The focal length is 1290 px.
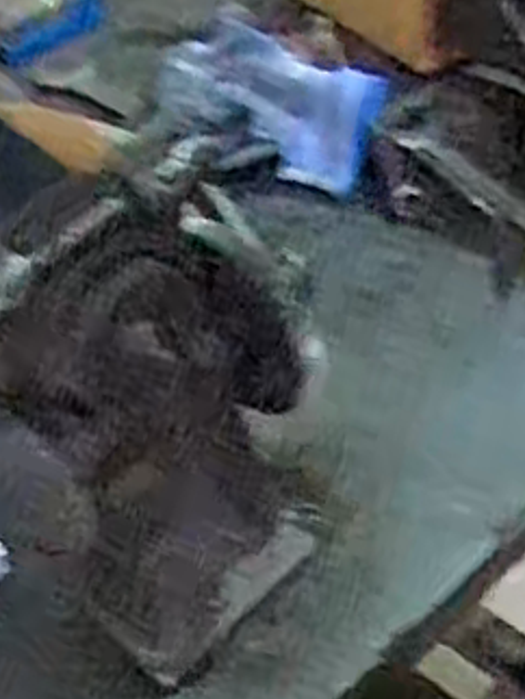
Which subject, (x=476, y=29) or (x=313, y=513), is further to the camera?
(x=476, y=29)

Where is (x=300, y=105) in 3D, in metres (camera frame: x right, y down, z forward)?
(0.021, -0.130, 0.693)

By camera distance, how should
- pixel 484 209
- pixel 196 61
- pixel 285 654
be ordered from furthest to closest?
pixel 196 61, pixel 484 209, pixel 285 654

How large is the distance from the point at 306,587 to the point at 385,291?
0.19 m

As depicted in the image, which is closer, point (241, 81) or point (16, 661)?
point (16, 661)

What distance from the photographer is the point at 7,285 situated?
0.38 m

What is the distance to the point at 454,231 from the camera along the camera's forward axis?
655 millimetres

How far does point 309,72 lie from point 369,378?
20.2 cm

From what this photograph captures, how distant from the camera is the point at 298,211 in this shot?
26.09 inches

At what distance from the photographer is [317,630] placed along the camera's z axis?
0.48 m

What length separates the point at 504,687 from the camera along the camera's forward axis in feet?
3.37

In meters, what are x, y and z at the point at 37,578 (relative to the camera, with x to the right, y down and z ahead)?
(-0.085, 0.088, 0.495)

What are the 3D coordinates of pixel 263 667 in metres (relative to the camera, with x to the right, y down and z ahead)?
(0.000, 0.117, 0.470)

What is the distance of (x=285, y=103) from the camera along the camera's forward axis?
0.69m

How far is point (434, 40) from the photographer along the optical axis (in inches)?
28.59

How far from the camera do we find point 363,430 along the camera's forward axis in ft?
1.84

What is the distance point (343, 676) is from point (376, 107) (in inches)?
13.99

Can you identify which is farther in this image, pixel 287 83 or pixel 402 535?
pixel 287 83

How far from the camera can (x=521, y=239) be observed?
643 millimetres

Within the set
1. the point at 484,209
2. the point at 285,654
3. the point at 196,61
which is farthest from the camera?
the point at 196,61

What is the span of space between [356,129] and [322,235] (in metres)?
0.08

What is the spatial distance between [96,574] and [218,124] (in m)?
0.29

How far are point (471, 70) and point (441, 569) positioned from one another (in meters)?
0.34
